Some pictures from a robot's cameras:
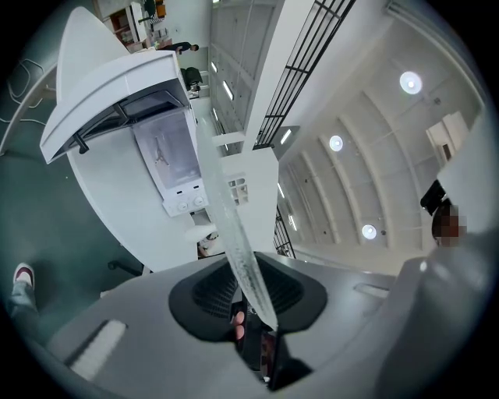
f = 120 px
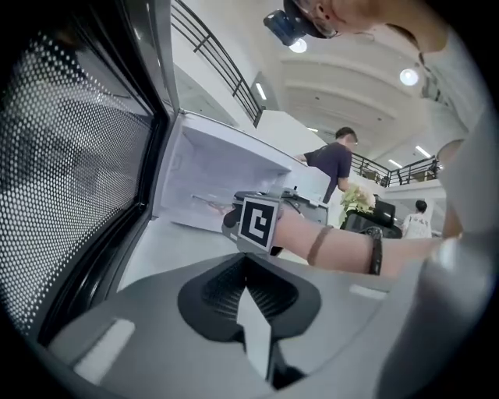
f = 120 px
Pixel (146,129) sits 0.13m from the camera.
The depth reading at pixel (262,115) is 3.56m.
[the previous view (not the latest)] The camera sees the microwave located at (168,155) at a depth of 0.40m.
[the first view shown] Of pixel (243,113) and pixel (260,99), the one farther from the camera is pixel (243,113).
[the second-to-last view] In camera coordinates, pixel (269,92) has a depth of 2.09m.
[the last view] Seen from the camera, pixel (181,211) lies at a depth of 0.25m.
